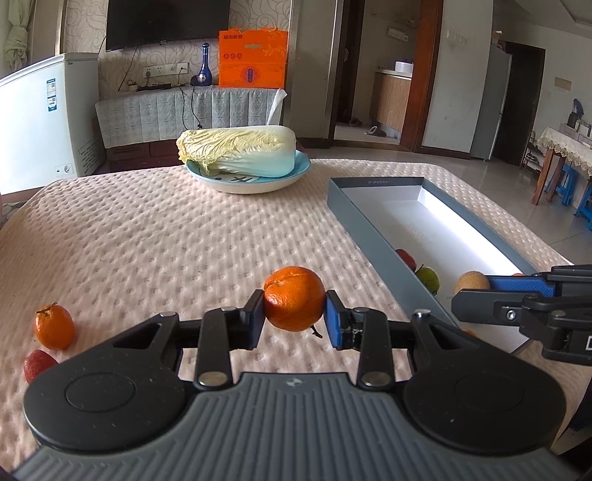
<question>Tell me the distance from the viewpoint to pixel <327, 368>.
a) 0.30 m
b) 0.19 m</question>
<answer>b) 0.19 m</answer>
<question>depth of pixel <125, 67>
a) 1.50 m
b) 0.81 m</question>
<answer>a) 1.50 m</answer>
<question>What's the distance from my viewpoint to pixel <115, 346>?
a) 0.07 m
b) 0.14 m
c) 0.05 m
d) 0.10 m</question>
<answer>a) 0.07 m</answer>
